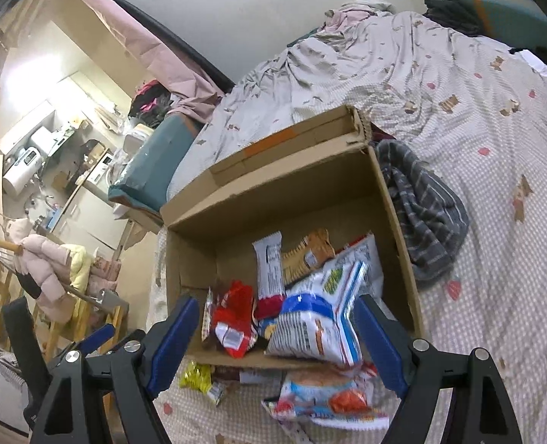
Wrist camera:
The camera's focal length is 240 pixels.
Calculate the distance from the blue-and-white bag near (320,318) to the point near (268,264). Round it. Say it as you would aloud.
twelve centimetres
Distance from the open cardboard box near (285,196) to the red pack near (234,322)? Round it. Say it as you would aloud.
seventeen centimetres
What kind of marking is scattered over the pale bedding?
The pale bedding is scattered with small pink heart shapes.
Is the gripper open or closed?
The gripper is open, with its black fingers spread apart.
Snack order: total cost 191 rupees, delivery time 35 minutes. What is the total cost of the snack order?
The total cost of the snack order is 191 rupees.
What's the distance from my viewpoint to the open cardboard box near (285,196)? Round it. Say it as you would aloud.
twenty-eight centimetres
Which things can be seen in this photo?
In view are an open cardboard box holding several packets, patterned bedding, a dark grey cloth, a soft toy and black gripper fingers.
